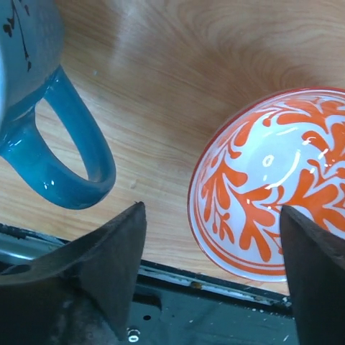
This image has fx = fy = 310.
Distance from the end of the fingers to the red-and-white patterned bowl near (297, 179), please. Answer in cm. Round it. 8 centimetres
